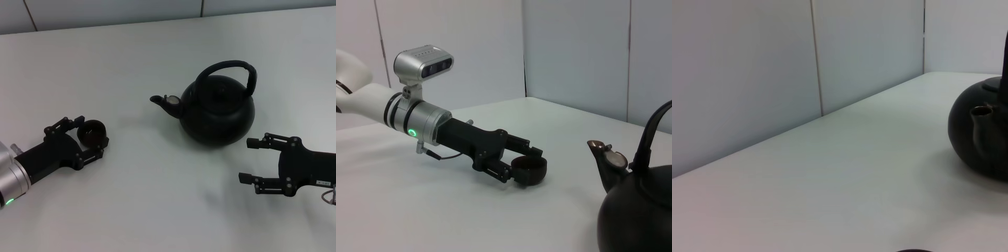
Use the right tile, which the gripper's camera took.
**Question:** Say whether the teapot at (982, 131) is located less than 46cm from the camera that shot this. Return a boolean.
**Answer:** true

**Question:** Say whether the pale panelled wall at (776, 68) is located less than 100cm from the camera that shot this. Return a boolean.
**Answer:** true

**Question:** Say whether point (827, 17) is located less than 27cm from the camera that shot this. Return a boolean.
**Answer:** false

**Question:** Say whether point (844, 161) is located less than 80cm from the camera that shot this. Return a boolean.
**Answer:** true

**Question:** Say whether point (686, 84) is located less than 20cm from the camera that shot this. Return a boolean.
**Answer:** false

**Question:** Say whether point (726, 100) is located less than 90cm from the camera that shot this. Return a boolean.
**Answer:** true

